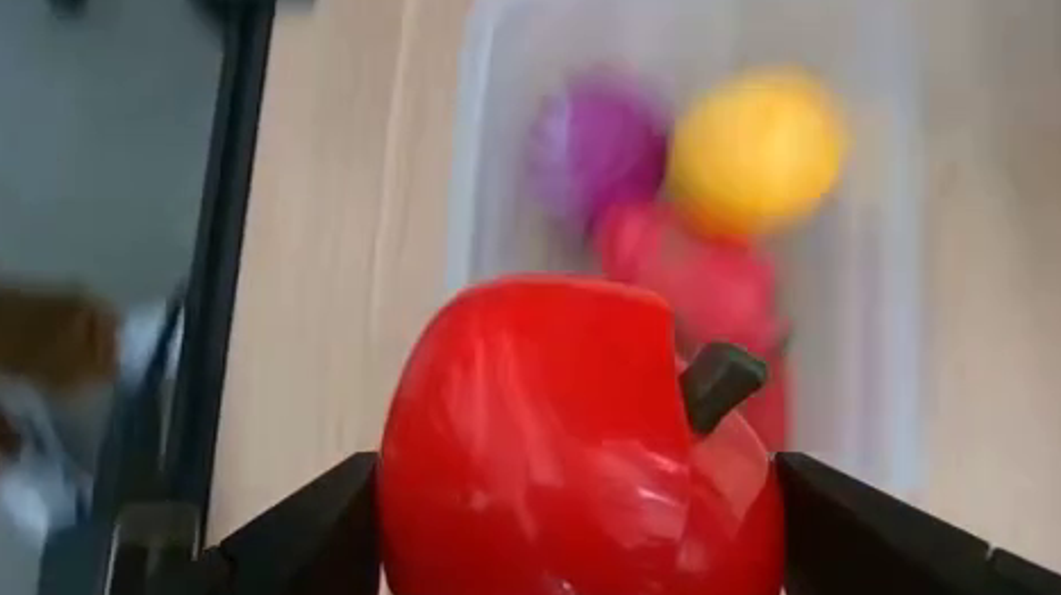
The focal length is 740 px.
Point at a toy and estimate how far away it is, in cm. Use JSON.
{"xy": [759, 139], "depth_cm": 20.7}
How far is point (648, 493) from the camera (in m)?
0.086
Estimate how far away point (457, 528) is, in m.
0.089
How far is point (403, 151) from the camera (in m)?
0.302
